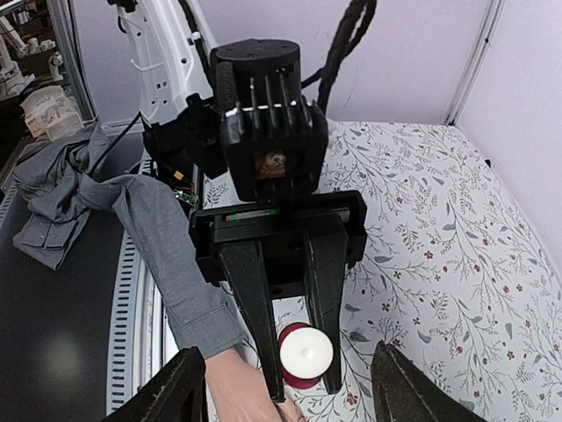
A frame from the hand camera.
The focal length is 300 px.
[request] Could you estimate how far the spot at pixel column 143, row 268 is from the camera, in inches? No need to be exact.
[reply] Roughly 17 inches
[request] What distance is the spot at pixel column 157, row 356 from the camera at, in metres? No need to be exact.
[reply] Roughly 0.35 metres
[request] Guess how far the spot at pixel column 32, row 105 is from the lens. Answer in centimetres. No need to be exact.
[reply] Roughly 58 centimetres
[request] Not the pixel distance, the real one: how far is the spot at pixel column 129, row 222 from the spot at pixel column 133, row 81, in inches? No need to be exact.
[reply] Roughly 16 inches
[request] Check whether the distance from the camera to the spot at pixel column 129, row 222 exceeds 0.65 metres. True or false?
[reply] False
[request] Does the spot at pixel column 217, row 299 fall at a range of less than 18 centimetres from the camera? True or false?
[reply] False
